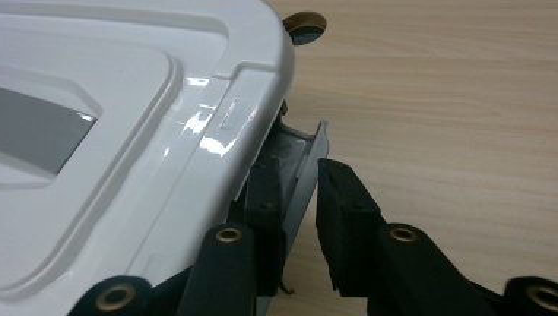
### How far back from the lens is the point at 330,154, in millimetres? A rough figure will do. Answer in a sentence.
The camera is 237 millimeters from the point at 330,154.

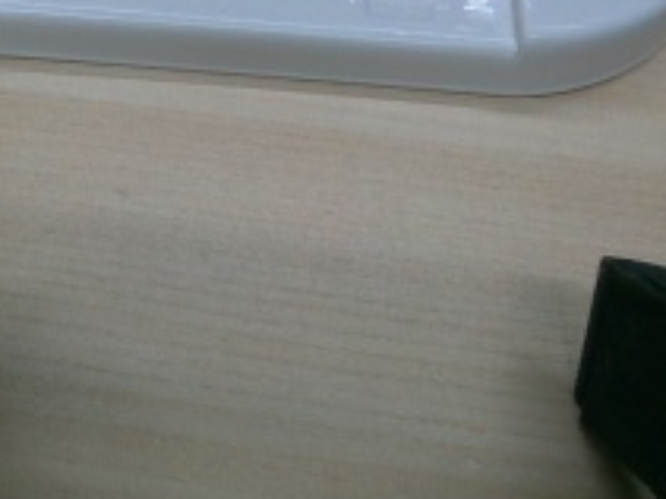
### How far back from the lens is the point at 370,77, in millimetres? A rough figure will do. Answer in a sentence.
The camera is 127 millimeters from the point at 370,77.

